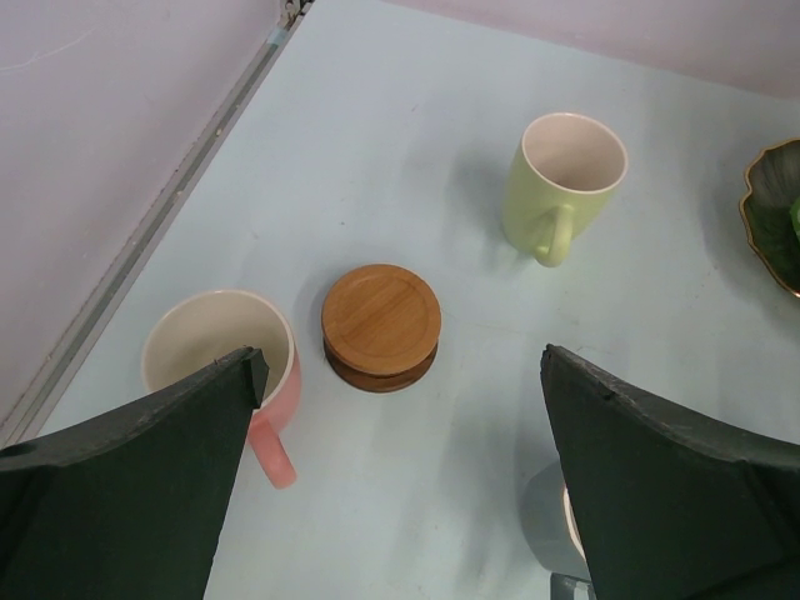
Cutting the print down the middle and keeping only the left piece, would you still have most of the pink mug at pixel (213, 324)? yes
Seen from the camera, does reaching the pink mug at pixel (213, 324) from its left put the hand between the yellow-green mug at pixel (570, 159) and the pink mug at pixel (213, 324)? no
